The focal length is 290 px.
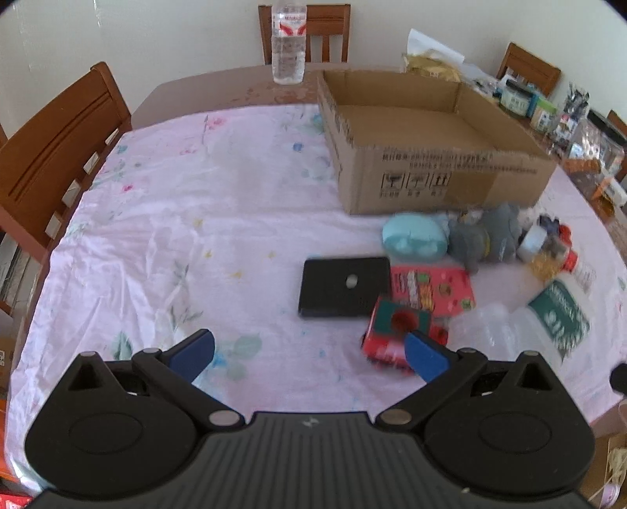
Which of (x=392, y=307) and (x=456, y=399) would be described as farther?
(x=392, y=307)

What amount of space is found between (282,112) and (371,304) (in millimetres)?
337

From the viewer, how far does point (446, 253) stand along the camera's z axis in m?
0.240

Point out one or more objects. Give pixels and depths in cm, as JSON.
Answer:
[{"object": "red-green cube", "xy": [395, 333], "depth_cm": 15.4}, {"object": "open cardboard box", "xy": [438, 171], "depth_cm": 23.2}, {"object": "pink card pack", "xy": [435, 289], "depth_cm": 21.3}, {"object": "black flat box", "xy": [343, 287], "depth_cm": 21.0}]

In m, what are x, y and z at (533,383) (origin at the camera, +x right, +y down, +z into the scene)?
(0.074, 0.040, 0.069)

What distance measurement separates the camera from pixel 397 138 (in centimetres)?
34.2

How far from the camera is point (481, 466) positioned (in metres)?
0.039

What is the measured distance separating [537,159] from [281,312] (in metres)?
0.293

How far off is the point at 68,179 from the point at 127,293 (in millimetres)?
336

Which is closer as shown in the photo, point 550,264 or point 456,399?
point 456,399

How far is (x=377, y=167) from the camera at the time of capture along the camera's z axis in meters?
0.224

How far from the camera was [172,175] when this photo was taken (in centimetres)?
30.8

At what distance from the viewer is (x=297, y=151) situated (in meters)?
0.335

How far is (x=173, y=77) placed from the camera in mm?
1036

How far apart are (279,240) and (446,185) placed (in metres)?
0.163

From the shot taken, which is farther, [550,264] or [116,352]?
[550,264]

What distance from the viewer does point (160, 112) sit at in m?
0.445

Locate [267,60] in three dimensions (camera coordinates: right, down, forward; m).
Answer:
(-0.180, -0.860, 1.013)
